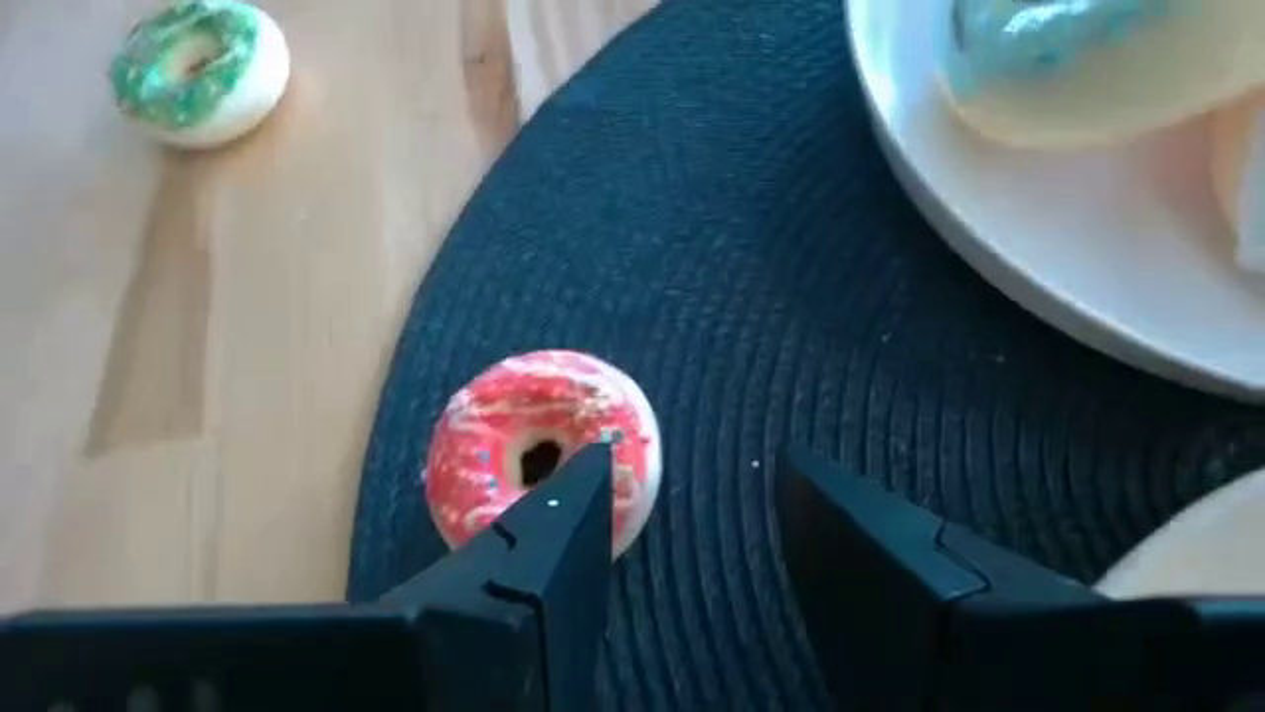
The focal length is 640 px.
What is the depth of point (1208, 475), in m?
0.130
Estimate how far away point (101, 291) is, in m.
0.182
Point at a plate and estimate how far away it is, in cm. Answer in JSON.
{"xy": [1092, 230], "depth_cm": 14.4}
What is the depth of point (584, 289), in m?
0.163
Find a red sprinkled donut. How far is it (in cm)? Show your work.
Location: (550, 402)
Edges: (431, 444), (660, 458)
Size in the image = √((660 - 431)² + (458 - 444)²) = 229 px
Real size ≈ 4.7 cm
Distance from the camera = focal length · real size / size in the image = 640 · 4.7 / 229 = 13.1 cm
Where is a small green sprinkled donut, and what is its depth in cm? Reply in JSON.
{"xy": [200, 68], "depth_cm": 19.2}
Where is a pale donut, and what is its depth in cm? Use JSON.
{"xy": [1070, 72], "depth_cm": 11.9}
